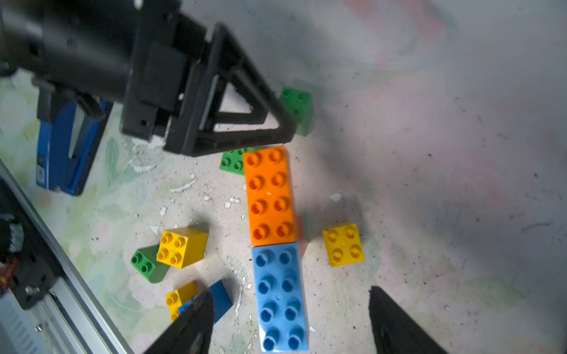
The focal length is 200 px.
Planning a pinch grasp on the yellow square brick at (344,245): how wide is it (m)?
0.032 m
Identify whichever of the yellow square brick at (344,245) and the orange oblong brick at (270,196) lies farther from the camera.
The yellow square brick
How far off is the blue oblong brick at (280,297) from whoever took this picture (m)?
0.131 m
